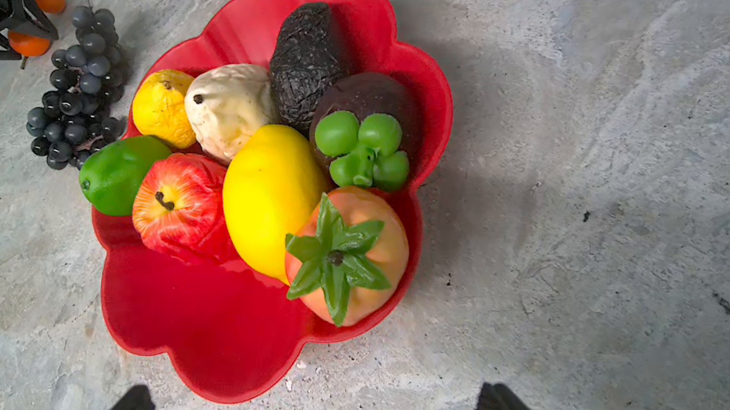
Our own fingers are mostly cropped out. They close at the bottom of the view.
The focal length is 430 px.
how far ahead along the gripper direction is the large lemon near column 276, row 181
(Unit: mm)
~149 mm
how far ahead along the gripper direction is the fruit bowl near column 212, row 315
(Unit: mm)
~142 mm
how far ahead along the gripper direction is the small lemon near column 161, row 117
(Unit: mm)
~222 mm
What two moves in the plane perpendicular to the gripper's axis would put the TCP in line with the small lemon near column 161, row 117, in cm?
10.5 cm to the left, then 2.1 cm down
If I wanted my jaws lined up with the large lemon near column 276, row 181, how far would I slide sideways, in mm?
19 mm to the left
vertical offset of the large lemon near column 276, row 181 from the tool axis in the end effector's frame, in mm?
28 mm down
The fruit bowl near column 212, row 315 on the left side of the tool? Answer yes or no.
yes
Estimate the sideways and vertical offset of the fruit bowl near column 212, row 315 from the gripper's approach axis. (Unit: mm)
62 mm to the left, then 116 mm down
